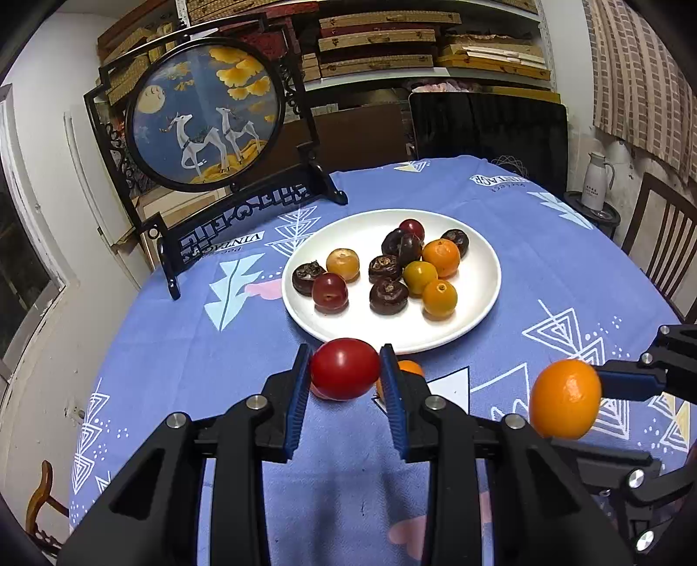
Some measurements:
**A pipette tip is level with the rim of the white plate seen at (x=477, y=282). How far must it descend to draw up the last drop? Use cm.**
Approximately 3 cm

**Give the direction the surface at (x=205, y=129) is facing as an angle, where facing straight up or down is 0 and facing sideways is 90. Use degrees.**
Approximately 88°

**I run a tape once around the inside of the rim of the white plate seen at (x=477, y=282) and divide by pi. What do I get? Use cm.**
Approximately 25 cm

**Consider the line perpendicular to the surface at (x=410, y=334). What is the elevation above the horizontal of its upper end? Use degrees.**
Approximately 89°

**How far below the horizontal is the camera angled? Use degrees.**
Approximately 40°

